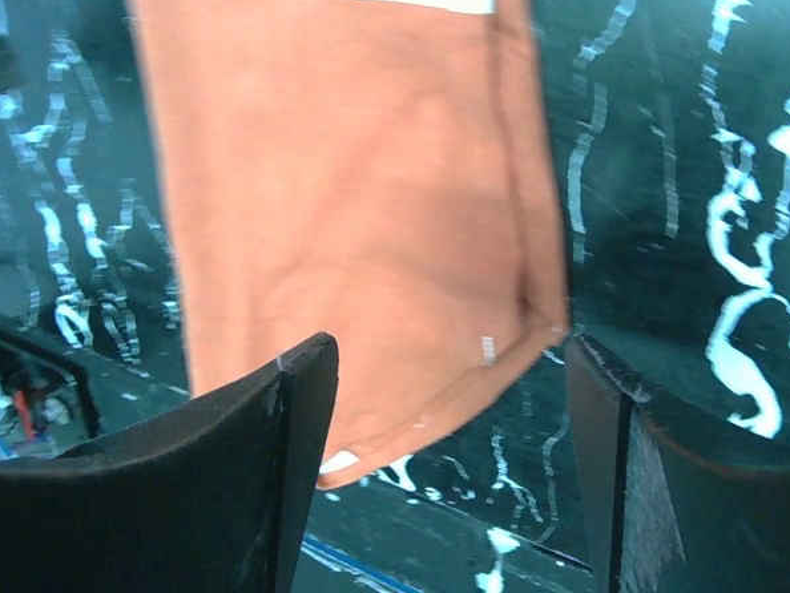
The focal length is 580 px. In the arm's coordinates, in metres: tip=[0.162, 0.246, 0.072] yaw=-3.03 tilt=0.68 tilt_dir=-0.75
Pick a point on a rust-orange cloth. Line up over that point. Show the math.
Rust-orange cloth: at (362, 208)
Where the gripper would land: (528, 278)
Gap right in the picture ≈ -0.063 m
Gap up in the picture ≈ 0.018 m
Picture right, in the arm's axes = (cos(yaw), sin(yaw)) = (cos(-3.03), sin(-3.03)) = (-0.994, -0.111)
Picture up, in the arm's axes = (-sin(yaw), cos(yaw)) = (0.111, -0.994)
Move = gap right × picture right + gap up × picture up = -0.063 × (-0.994, -0.111) + 0.018 × (0.111, -0.994) = (0.065, -0.011) m
Target = tip + move = (0.162, 0.246) + (0.065, -0.011) = (0.227, 0.235) m
Length of the move = √(0.065² + (-0.011)²) = 0.066 m
Already lined up (within 0.02 m)? 0.066 ≥ 0.02, so no
